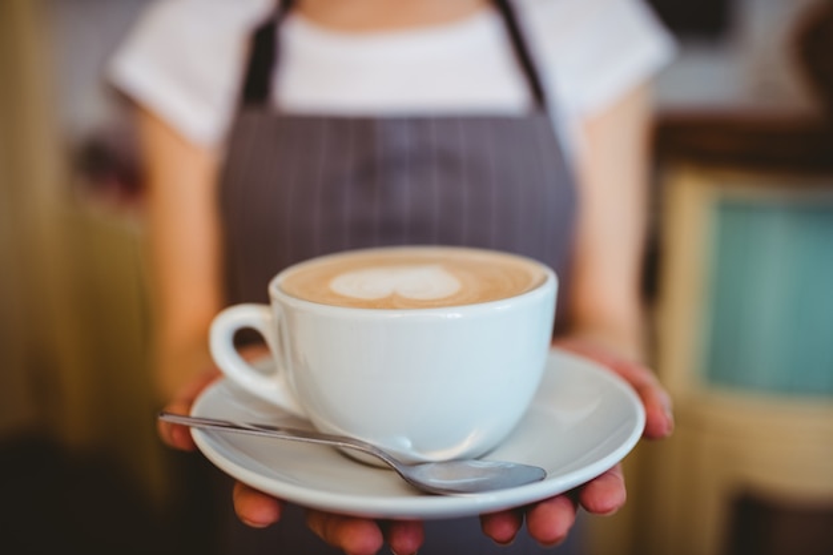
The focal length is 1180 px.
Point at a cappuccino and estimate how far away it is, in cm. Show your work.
Location: (411, 278)
Edge pixels: (278, 284), (544, 276)
Apparent size = √((544 - 278)² + (284 - 276)²) = 266 px
True size ≈ 9.6 cm
Depth = focal length × true size / apparent size = 1180 × 9.6 / 266 = 42.6 cm
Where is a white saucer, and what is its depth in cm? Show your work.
Location: (347, 486)
Edge pixels: (220, 466), (643, 426)
Apparent size = √((643 - 220)² + (466 - 426)²) = 425 px
True size ≈ 14.4 cm
Depth = focal length × true size / apparent size = 1180 × 14.4 / 425 = 40.0 cm
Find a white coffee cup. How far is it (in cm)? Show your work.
Location: (402, 345)
Edge pixels: (210, 345), (548, 345)
Apparent size = 548 - 210 = 338 px
True size ≈ 11.4 cm
Depth = focal length × true size / apparent size = 1180 × 11.4 / 338 = 39.8 cm
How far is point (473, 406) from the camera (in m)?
0.395
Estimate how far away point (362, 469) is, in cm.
40.1
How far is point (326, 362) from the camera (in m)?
0.392
